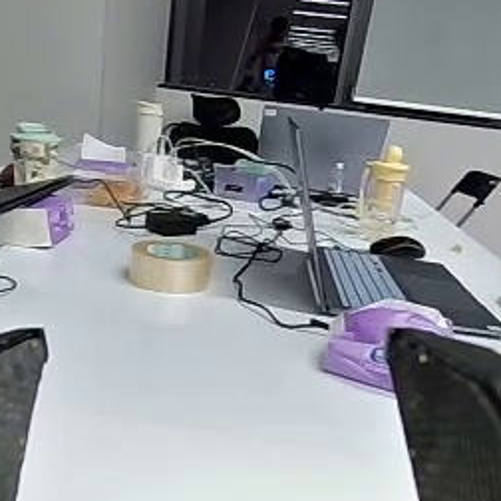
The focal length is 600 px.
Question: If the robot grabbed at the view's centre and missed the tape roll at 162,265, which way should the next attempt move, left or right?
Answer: Left.

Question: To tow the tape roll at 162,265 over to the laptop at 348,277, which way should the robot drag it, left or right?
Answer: Right.

